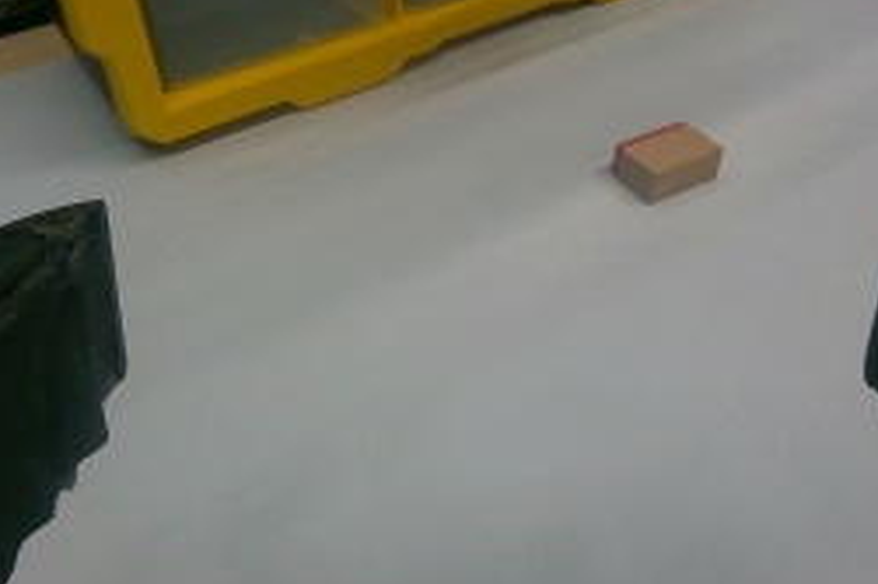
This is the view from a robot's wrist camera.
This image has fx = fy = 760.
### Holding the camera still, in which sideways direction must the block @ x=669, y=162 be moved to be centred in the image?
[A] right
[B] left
B

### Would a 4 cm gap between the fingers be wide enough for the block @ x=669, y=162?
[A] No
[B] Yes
B

